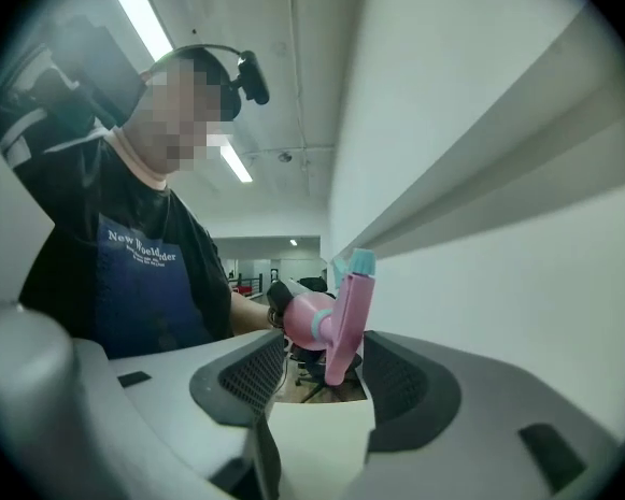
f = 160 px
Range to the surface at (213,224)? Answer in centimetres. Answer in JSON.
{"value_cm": 378.1}
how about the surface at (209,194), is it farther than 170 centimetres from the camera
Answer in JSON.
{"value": true}
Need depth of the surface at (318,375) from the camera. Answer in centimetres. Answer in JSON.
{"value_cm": 112.3}
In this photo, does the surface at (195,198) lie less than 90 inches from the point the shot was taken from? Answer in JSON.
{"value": false}
